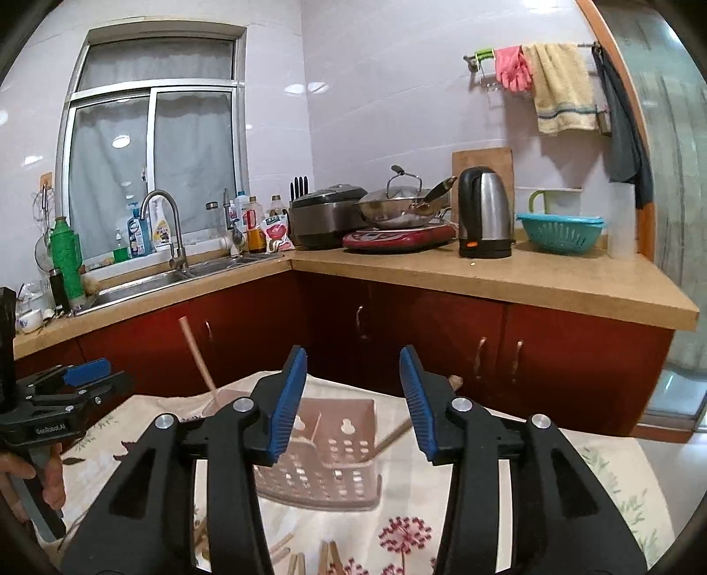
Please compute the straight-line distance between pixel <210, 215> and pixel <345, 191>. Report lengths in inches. 32.1 inches
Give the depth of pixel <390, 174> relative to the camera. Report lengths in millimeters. 1228 millimeters
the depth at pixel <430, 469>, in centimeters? 29.8 centimeters
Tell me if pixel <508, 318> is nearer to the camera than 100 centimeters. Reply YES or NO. YES
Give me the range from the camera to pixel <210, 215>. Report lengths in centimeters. 132.3 centimeters
